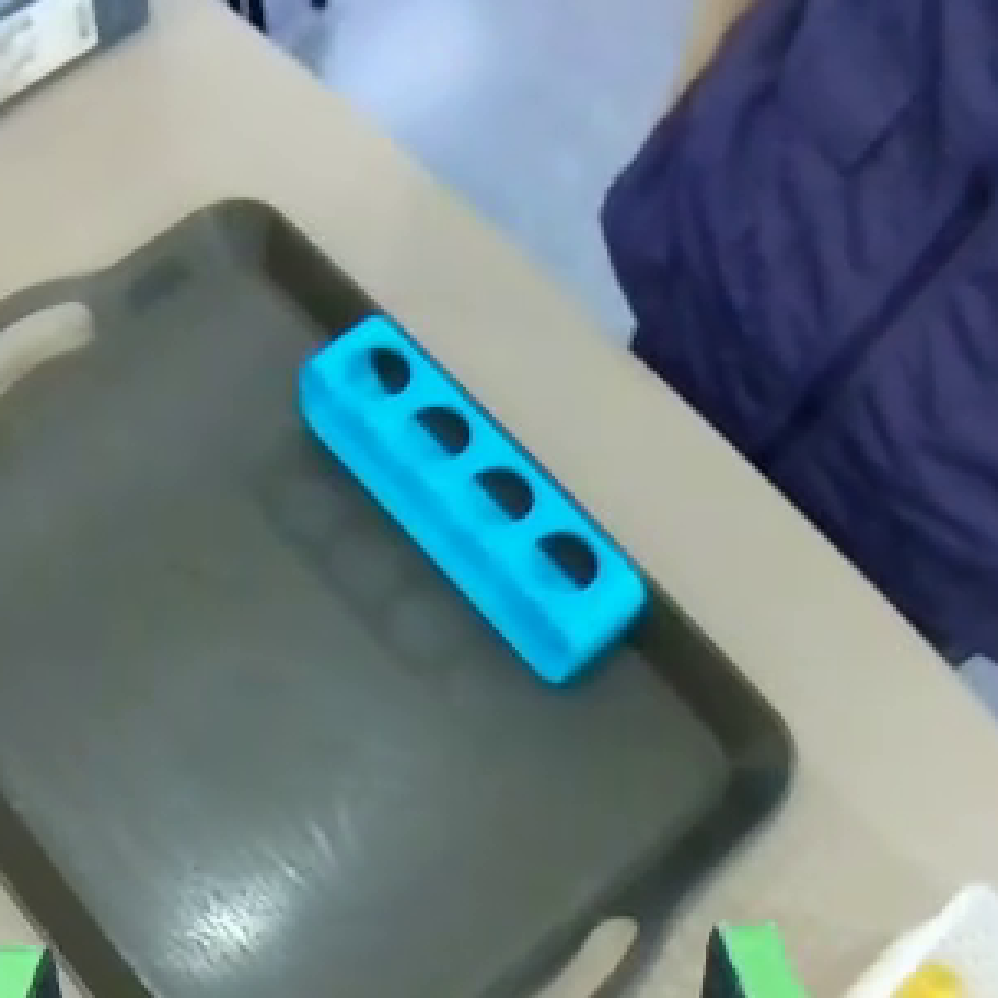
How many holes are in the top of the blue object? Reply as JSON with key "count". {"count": 4}
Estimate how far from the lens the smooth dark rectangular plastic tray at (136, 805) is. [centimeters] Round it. 49
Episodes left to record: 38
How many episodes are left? 38 episodes
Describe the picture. A bright blue holder with a row of holes sits along the edge of a dark tray on a beige table, with dark purple-blue fabric beyond it.
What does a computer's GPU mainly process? Graphics and parallel calculations
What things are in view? Tray, holder with holes, table, dark fabric, gripper tips
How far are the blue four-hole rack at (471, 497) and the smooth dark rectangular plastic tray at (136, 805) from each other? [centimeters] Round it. 19
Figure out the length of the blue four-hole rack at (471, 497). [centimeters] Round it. 17
